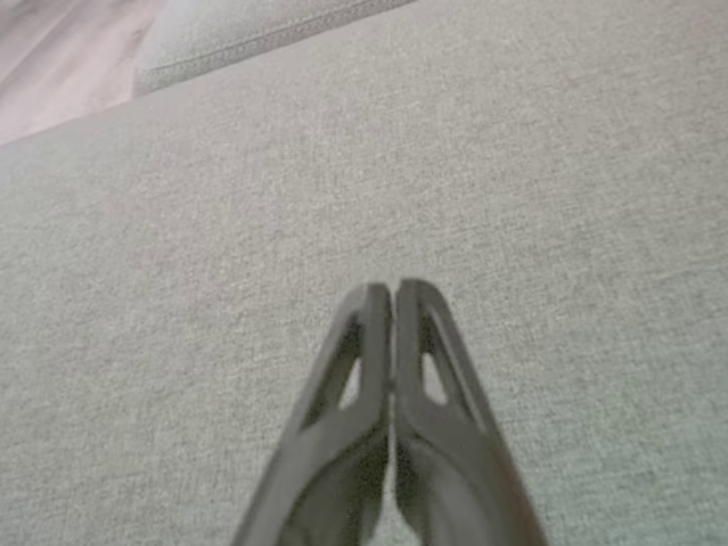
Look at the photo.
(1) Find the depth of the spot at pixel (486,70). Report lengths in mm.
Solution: about 314 mm
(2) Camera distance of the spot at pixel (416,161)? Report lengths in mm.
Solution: about 274 mm
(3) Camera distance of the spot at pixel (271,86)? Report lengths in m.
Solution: about 0.385 m
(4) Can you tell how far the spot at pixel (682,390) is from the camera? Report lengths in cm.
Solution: about 17.6 cm
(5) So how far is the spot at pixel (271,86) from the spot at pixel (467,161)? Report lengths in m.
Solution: about 0.155 m
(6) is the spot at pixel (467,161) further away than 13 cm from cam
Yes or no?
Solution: yes
